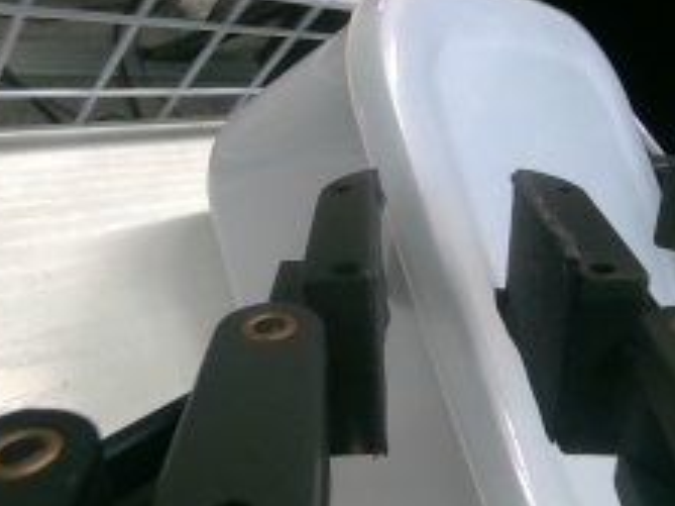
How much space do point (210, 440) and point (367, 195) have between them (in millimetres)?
63

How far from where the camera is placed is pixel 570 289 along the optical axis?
0.264 feet

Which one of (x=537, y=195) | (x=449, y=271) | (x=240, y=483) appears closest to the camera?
(x=240, y=483)

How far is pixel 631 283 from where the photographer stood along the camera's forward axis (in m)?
0.08

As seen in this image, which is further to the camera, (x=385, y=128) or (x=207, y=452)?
(x=385, y=128)

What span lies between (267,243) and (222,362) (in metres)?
0.14

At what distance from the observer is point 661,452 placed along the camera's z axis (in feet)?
0.23

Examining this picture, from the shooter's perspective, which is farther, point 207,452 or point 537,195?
point 537,195

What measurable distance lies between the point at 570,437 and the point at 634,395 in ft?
0.04

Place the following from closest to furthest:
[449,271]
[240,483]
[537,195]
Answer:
[240,483] < [537,195] < [449,271]

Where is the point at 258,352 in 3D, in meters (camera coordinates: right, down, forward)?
(-0.008, 0.011, 0.073)

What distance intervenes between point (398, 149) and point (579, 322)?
81 millimetres

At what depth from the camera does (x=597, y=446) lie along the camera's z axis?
86 millimetres

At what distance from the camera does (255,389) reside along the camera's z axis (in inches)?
2.65

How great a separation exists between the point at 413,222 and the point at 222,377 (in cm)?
8.8

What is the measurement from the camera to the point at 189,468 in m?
0.06

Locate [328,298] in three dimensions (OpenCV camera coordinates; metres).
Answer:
(-0.001, 0.006, 0.085)

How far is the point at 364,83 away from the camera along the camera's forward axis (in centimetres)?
16.0

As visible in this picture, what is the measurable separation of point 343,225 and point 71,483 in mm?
54

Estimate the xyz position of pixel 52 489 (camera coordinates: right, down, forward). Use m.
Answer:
(-0.024, 0.020, 0.058)

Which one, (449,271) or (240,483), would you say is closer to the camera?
(240,483)

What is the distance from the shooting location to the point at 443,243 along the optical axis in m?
0.15

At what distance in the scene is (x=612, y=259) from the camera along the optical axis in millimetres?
82
